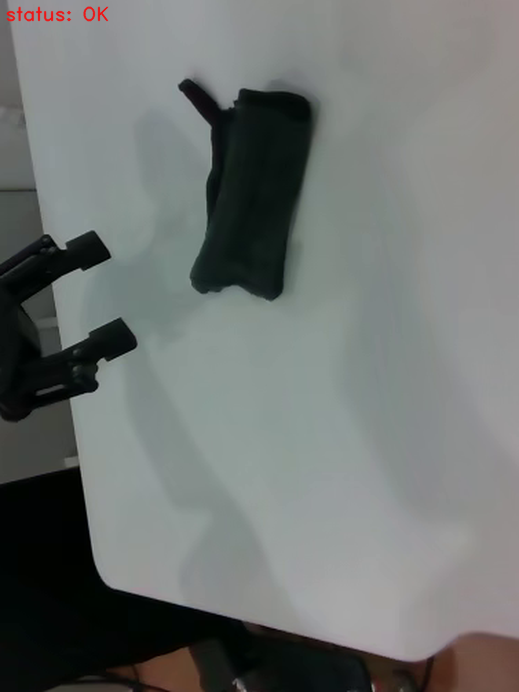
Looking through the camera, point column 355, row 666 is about 1566 millimetres away.
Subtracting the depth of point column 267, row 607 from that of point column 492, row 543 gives -145 millimetres.
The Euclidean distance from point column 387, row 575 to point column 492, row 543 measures 77 millimetres.
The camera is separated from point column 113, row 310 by 667 millimetres.
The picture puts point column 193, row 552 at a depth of 614 millimetres.
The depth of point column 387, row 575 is 463 millimetres.
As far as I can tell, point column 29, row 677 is 1479 millimetres from the camera.
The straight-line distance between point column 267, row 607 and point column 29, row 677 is 1088 millimetres.
